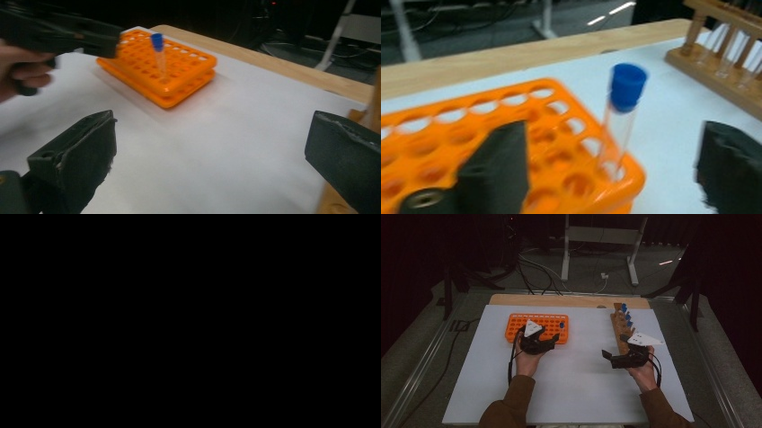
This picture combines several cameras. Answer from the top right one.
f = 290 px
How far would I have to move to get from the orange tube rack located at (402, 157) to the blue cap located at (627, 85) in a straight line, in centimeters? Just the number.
13.1
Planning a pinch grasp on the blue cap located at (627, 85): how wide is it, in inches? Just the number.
0.5
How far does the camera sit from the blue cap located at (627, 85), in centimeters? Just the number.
12.6
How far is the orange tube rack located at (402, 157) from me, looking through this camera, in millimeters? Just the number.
164
